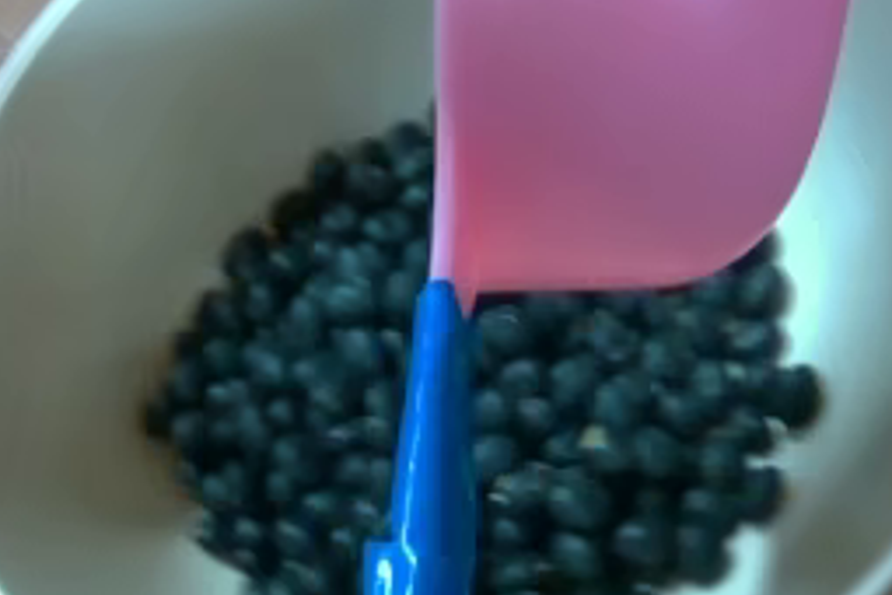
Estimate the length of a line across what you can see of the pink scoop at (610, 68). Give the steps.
True size: about 3.7 cm
Opposite edges: (439, 68), (834, 68)
Size in pixels = 834 - 439 = 395 px
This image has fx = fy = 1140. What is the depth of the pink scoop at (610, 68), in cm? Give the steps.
Depth = focal length * true size / size in pixels = 1140 * 3.7 / 395 = 10.7 cm
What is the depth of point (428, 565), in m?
0.086
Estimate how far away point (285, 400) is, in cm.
22.0
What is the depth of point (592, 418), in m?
0.207
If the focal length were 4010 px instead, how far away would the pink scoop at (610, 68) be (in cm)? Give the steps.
Depth = focal length * true size / size in pixels = 4010 * 3.7 / 395 = 37.6 cm
